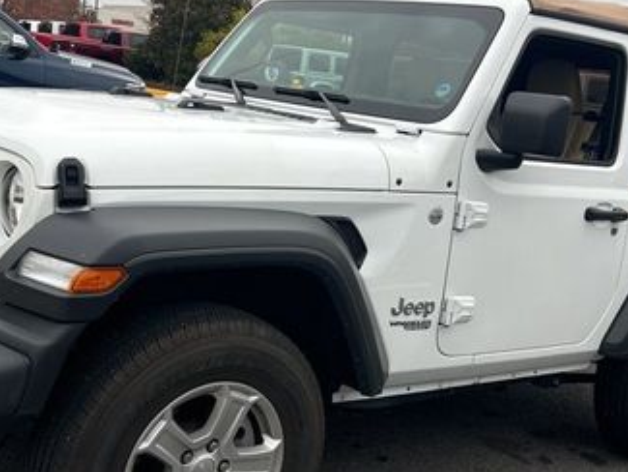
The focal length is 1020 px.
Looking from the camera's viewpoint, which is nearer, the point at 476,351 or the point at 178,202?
the point at 178,202

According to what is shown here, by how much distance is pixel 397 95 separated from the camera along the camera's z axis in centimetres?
357

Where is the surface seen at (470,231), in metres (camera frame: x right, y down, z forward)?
(0.52, -0.02, 3.37)

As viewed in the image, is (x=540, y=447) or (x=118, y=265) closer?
(x=118, y=265)

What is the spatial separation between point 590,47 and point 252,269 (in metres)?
1.80

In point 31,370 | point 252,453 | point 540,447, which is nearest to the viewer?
point 31,370

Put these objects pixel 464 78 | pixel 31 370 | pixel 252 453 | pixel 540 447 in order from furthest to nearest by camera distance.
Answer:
1. pixel 540 447
2. pixel 464 78
3. pixel 252 453
4. pixel 31 370

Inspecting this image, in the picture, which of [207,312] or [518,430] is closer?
[207,312]

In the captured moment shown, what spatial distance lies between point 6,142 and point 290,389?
1026 millimetres

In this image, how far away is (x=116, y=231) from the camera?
8.13 feet

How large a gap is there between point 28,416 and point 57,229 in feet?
1.51

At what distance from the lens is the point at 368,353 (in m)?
3.03

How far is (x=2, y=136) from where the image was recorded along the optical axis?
2668mm

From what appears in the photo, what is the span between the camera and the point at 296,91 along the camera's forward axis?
12.4 feet

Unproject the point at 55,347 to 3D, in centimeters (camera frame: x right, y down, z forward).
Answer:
(-62, 27, 243)

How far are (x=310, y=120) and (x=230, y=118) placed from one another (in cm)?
33

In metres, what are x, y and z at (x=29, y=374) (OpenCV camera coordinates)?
(-0.68, 0.33, 2.41)

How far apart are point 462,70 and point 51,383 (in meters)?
1.81

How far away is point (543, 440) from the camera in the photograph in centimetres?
460

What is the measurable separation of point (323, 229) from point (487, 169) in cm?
78

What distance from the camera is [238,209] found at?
2772 mm

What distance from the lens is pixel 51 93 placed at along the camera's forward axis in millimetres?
3751

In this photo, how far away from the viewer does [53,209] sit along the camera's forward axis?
252 centimetres
